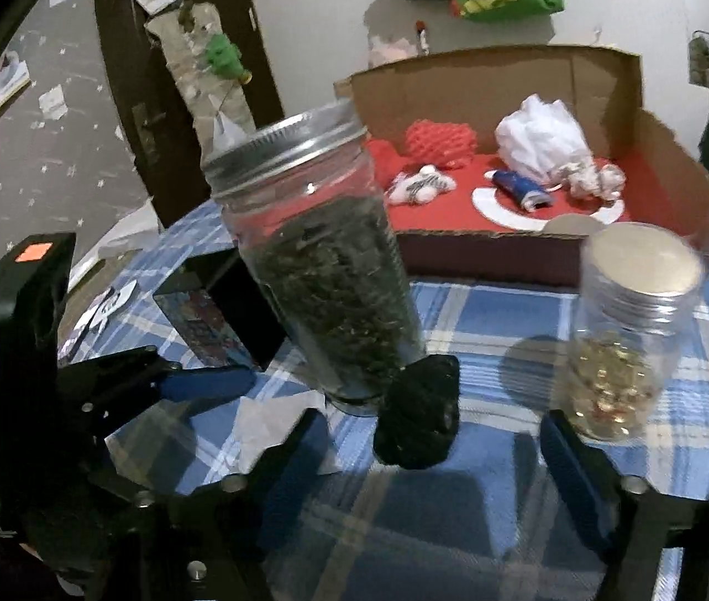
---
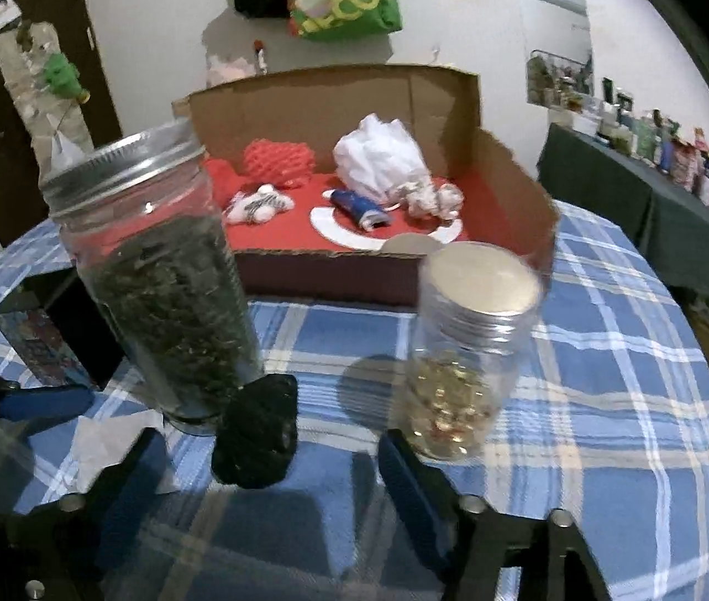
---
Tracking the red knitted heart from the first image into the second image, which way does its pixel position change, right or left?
left
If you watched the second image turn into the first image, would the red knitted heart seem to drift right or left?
right
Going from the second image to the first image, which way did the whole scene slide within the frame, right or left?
right
